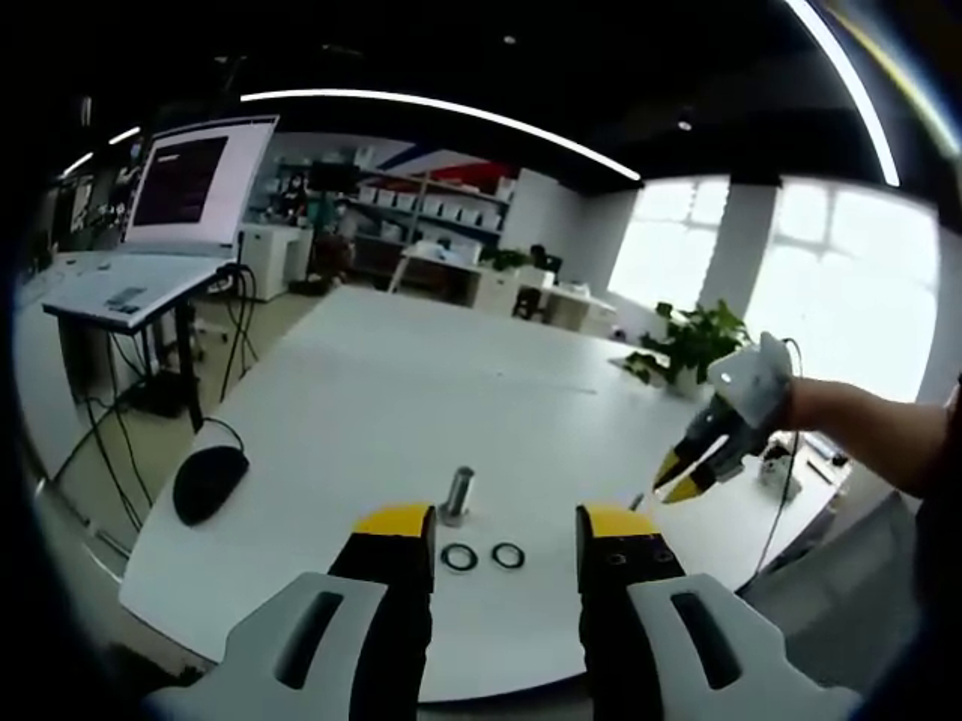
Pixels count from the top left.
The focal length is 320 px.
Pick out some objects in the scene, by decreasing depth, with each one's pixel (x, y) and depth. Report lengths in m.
1. white cabinet: [598, 320], 3.580 m
2. green potted plant: [510, 259], 3.504 m
3. white cabinet: [495, 293], 3.144 m
4. white desk: [495, 292], 3.140 m
5. computer monitor: [322, 176], 3.067 m
6. green potted plant: [693, 340], 0.914 m
7. white desk: [370, 401], 0.469 m
8. silver metal cylinder: [453, 512], 0.307 m

